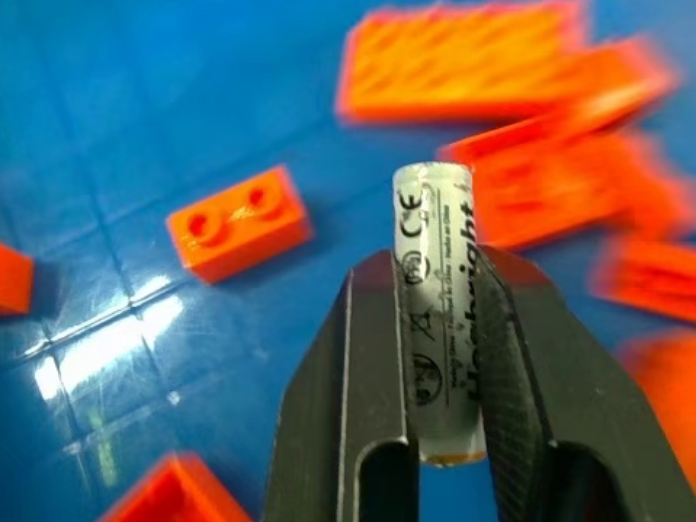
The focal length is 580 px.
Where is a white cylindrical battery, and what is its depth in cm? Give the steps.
Position in the image: (435, 211)
Endpoints: (429, 164), (452, 462)
Apparent size = √((452 - 429)² + (462 - 164)²) = 299 px
Physical size ≈ 5.0 cm
Distance = focal length × physical size / apparent size = 580 × 5.0 / 299 = 9.7 cm
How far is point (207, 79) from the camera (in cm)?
18.5
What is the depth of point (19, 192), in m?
0.175
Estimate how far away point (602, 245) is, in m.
0.147
